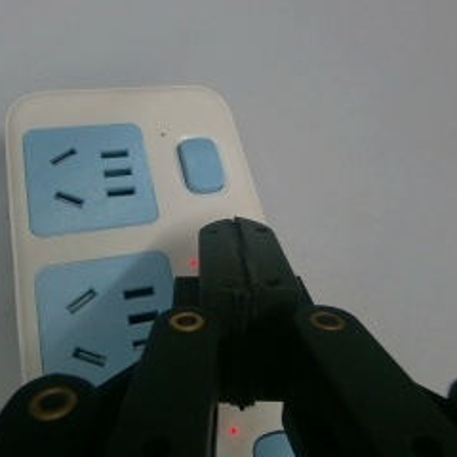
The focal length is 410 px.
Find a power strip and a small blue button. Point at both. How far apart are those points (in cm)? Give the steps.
Power strip: at (128, 166), depth ≈ 11.9 cm
Small blue button: at (200, 164), depth ≈ 12.4 cm
Difference across the image ≈ 2.1 cm
Depth difference = 12.4 - 11.9 = 0.5 cm
Straight-line distance = √(difference across the image² + depth difference²) = √(2.1² + 0.5²) = 2.2 cm
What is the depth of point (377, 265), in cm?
15.9
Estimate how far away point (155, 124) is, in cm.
12.7
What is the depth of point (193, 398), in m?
0.055
